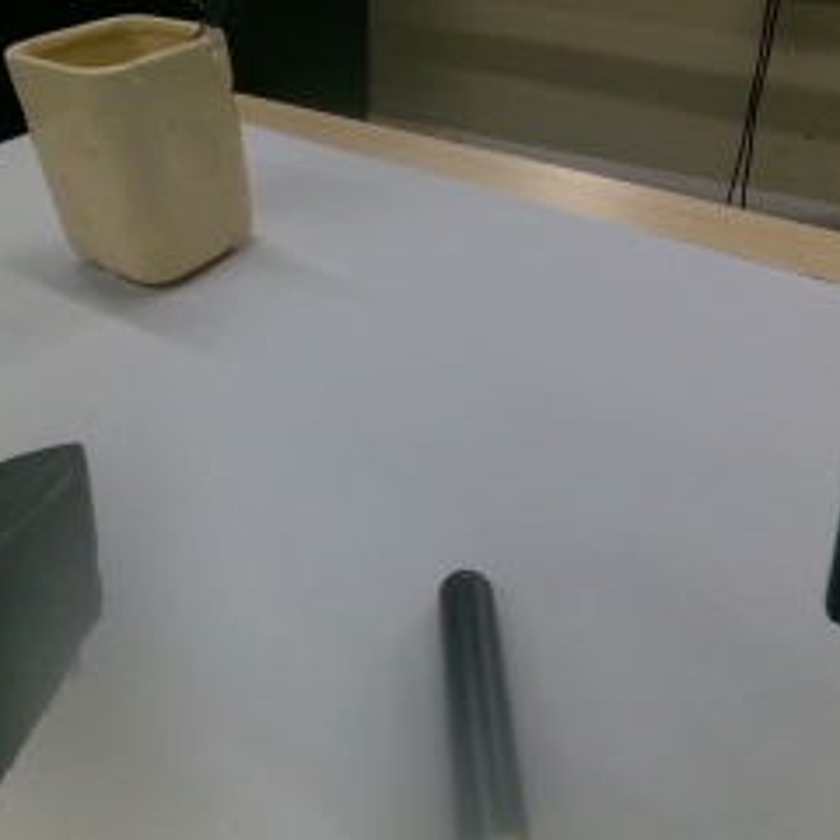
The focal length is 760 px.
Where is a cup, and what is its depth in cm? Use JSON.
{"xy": [120, 78], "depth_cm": 31.9}
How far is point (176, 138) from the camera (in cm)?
34.9
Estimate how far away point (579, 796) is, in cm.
18.7
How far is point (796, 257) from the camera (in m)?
0.419
